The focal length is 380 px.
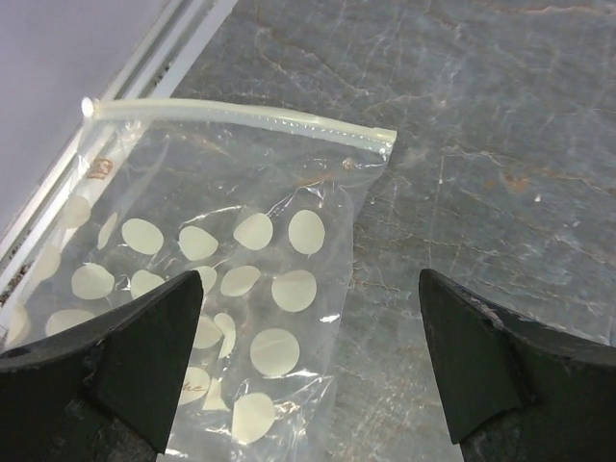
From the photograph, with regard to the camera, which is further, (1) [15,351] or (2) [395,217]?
(2) [395,217]

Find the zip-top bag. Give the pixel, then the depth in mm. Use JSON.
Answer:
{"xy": [218, 275], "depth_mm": 293}

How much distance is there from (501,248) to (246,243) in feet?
0.632

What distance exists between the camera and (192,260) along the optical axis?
295 mm

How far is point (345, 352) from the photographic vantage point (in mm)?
285

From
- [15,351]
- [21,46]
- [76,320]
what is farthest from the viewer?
[76,320]

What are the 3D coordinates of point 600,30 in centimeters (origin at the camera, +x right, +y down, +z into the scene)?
(21.3, -14.9, 27.7)

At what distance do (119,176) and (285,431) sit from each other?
9.45 inches

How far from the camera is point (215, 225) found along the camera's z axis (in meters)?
0.294

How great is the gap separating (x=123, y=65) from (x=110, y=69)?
1.2 cm

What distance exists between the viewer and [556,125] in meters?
0.278

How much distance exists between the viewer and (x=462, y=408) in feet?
0.348

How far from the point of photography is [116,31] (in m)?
0.317

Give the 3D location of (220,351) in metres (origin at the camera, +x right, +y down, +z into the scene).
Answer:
(-0.072, 0.094, 0.291)

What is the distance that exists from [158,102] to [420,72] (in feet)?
0.670

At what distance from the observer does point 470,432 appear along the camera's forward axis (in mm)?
101

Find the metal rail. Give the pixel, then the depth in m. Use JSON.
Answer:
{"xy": [144, 72], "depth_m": 0.307}

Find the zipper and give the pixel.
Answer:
(241, 111)

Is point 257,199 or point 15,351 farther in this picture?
point 257,199

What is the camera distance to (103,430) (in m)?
0.080
